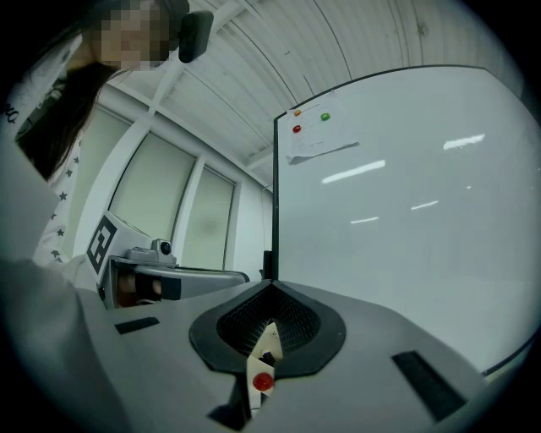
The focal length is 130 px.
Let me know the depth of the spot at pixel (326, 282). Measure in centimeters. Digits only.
20.9

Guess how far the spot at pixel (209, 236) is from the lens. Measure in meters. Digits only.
1.771

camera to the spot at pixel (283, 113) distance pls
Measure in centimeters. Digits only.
47.6

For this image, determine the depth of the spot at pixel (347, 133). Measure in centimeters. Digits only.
26.3

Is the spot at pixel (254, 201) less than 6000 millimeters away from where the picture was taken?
yes

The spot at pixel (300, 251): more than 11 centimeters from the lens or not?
yes

